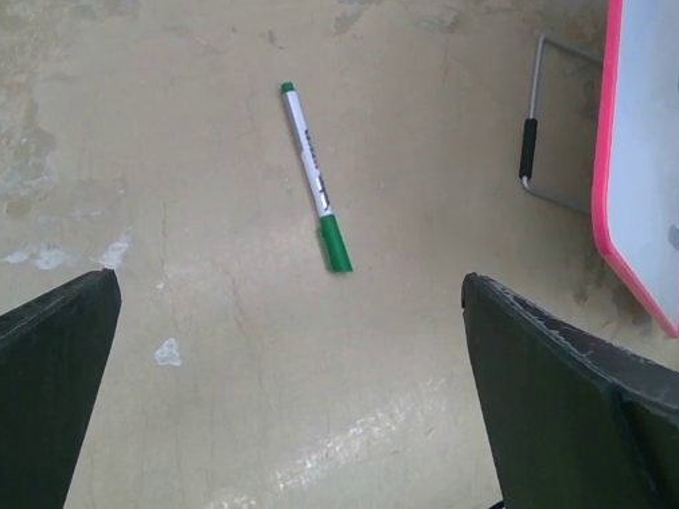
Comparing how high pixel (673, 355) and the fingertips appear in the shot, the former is lower.
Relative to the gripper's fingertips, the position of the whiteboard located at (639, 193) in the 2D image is higher.
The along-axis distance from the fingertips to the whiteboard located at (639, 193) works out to 5.5 inches.
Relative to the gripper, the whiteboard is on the right.
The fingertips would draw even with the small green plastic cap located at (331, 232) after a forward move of 6.5 inches.
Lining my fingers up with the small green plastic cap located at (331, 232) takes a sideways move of 0.7 inches to the right.
